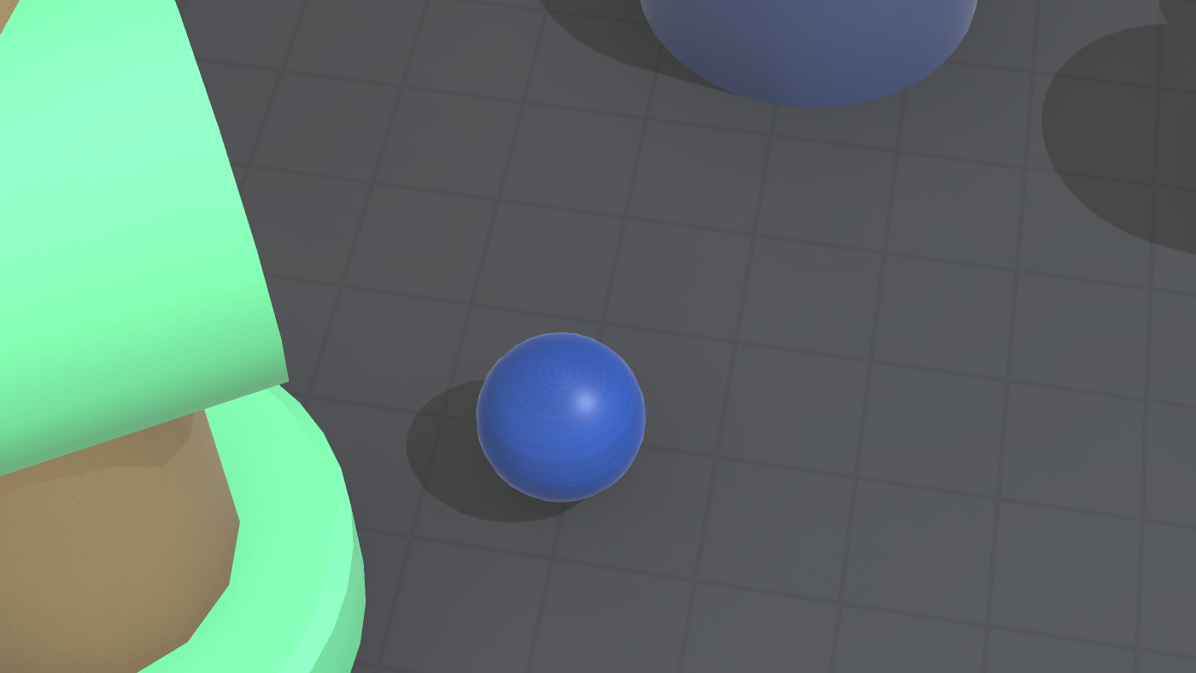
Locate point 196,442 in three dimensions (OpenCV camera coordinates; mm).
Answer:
(-80, 21, 413)

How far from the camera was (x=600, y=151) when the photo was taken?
55.9 cm

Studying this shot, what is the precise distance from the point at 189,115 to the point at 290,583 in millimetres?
154

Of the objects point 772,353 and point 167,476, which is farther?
point 772,353

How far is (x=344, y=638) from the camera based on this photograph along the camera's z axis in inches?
18.06

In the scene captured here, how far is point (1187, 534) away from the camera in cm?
49.3

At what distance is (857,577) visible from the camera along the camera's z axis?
48.7 centimetres

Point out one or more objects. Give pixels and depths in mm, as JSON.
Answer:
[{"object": "ball", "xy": [560, 417], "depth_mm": 469}]

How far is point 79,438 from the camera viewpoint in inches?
13.77

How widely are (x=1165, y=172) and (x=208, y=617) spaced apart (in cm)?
27.8

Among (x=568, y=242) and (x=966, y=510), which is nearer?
(x=966, y=510)

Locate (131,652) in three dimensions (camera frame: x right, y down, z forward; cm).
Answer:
(-9.6, 6.5, 43.0)

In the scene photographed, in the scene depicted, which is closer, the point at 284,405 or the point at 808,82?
the point at 284,405

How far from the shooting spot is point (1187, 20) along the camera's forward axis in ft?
1.91

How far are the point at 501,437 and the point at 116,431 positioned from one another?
136mm

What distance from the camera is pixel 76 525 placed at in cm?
38.5

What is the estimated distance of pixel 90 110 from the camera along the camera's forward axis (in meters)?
0.32

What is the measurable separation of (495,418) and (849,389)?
3.74 inches
